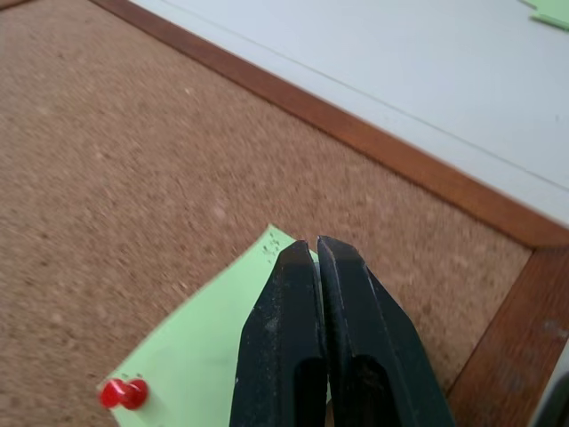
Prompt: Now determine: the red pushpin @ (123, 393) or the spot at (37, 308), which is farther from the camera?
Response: spot at (37, 308)

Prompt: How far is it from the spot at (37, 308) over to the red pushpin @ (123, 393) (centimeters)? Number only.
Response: 4.6

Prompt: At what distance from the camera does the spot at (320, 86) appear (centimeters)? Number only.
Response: 20.2

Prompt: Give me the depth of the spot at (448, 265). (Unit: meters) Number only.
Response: 0.120

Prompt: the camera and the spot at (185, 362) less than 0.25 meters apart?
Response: Yes

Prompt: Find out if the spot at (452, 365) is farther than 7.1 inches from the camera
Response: No

